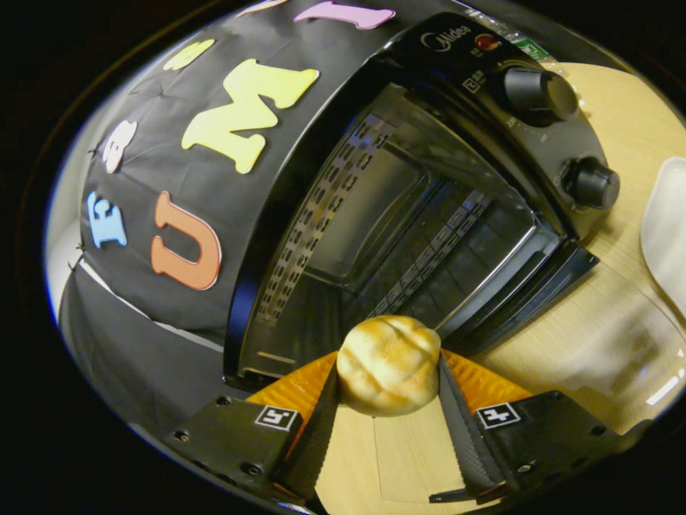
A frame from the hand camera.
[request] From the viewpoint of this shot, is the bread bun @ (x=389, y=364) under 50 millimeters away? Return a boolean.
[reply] false
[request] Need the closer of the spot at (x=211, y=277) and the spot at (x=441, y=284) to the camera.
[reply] The nearer one is the spot at (x=441, y=284).
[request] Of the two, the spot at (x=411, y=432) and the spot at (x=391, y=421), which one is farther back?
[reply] Looks like the spot at (x=391, y=421).
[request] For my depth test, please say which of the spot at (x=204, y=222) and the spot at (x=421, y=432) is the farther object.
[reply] The more distant is the spot at (x=204, y=222).
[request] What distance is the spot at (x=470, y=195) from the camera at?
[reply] The depth is 204 millimeters.
